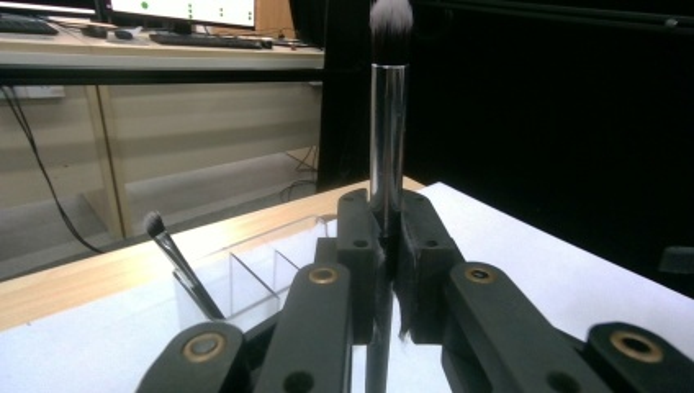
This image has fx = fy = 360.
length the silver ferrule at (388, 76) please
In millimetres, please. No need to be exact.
41mm
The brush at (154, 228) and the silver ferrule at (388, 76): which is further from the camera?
the brush
